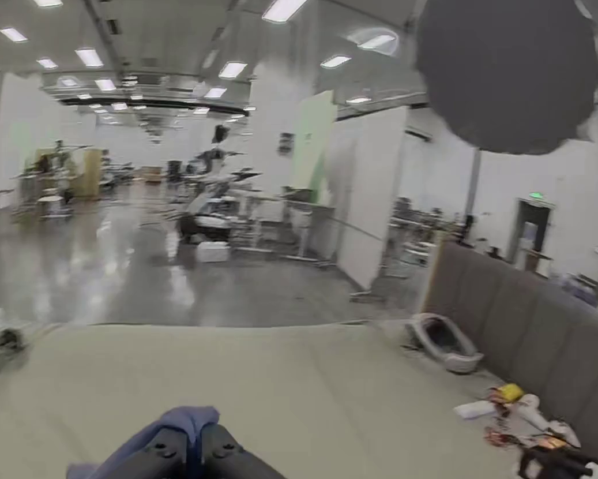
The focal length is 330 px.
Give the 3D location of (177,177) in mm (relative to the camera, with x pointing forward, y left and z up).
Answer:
(6362, 2414, 1329)

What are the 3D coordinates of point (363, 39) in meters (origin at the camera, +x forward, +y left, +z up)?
(6.726, -1.737, 4.501)

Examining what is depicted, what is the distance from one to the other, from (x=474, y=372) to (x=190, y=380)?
91.8 centimetres

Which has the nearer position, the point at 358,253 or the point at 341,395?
the point at 341,395

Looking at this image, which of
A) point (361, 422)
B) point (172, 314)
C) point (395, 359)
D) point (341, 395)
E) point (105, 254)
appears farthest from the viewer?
point (105, 254)

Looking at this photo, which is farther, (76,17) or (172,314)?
(76,17)

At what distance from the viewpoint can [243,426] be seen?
0.58 meters

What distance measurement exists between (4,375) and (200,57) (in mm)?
7910

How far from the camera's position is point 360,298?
3.12 m

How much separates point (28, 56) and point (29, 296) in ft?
20.81

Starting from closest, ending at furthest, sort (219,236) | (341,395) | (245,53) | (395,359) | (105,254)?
(341,395) < (395,359) < (105,254) < (219,236) < (245,53)

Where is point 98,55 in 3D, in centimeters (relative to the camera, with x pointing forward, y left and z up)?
(560.7, 398.5, 430.6)

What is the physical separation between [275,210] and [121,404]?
503.1cm

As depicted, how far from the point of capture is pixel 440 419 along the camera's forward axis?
719 mm

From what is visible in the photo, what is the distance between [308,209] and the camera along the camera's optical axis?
442.0 cm

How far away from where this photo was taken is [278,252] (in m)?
4.32

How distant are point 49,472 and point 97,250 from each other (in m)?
3.50

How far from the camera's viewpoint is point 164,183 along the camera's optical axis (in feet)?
20.94

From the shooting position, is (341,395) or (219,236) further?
(219,236)

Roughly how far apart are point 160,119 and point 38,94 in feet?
9.37

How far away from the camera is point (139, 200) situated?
6000mm

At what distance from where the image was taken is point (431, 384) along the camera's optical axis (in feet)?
2.89

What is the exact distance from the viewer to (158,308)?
6.912 feet
